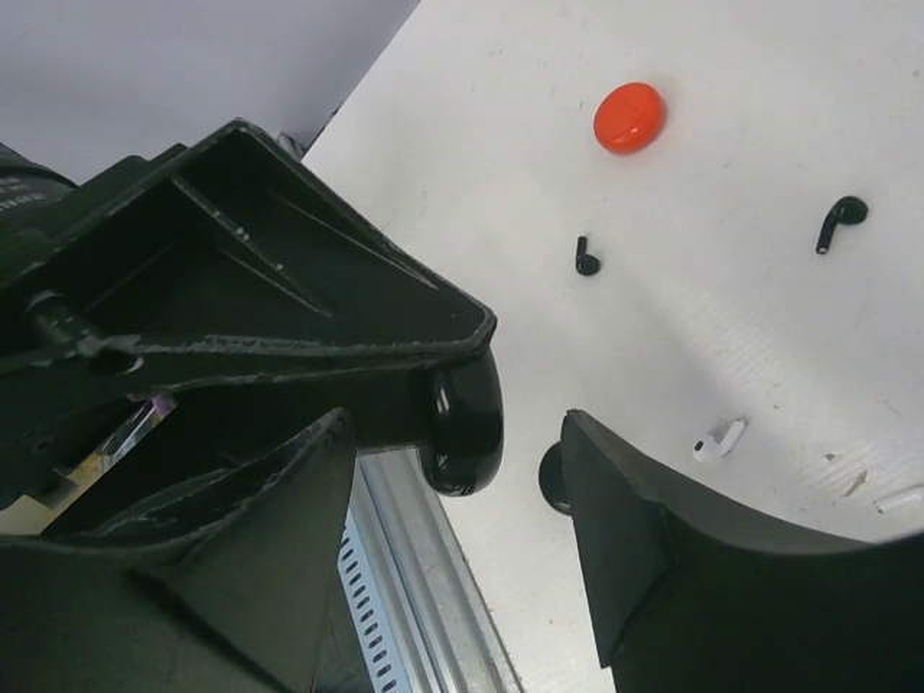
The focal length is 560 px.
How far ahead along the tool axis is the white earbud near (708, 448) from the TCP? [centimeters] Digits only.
7.5
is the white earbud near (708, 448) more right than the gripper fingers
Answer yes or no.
yes
